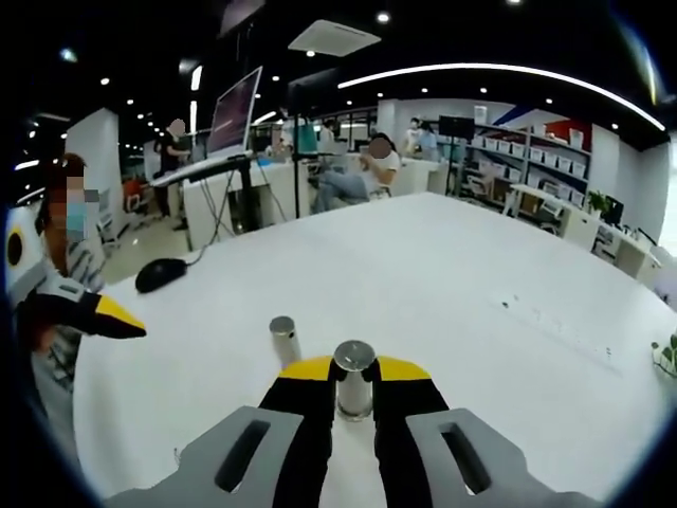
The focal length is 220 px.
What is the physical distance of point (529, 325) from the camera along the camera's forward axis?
0.219 meters

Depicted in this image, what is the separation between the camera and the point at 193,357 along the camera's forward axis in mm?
178

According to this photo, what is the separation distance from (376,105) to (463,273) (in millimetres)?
6446

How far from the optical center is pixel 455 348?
205mm

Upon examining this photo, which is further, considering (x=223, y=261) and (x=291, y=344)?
(x=223, y=261)

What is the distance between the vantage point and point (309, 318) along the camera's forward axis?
248mm

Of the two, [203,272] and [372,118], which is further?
[372,118]

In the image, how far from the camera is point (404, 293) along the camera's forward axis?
0.957ft

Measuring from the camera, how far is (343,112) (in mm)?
5405

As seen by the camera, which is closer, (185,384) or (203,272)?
(185,384)

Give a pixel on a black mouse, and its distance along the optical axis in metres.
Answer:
(162, 273), 0.278 metres

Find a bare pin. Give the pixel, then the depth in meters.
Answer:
(282, 337), 0.148 meters

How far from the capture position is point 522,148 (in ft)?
10.398

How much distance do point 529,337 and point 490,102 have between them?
5880mm

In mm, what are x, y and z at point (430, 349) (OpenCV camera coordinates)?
(83, 93, 206)

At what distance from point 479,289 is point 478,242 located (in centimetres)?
19.9

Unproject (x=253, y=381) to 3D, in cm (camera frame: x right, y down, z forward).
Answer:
(-8.7, 11.1, 16.8)

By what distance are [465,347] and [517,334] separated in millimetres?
84

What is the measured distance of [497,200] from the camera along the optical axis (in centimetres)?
391.7
